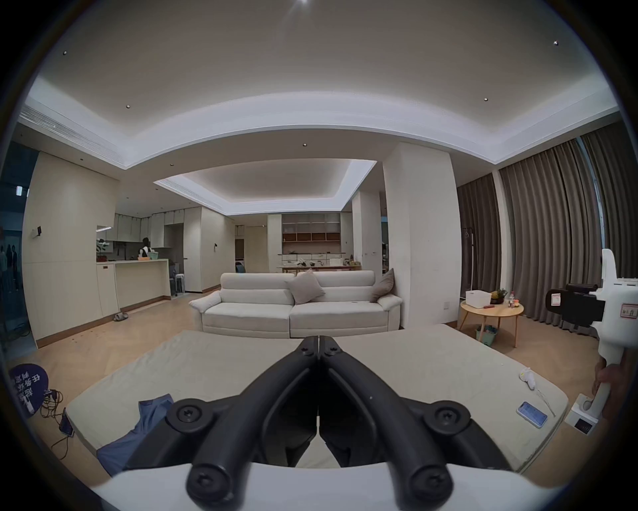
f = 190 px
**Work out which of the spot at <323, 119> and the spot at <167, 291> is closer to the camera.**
spot at <323, 119>

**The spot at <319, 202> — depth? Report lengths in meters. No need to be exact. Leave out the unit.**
5.6

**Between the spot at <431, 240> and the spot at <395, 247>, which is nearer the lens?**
spot at <431, 240>

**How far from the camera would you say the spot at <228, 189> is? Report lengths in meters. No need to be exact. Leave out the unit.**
4.2

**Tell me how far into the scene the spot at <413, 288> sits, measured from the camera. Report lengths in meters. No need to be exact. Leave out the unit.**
1.9

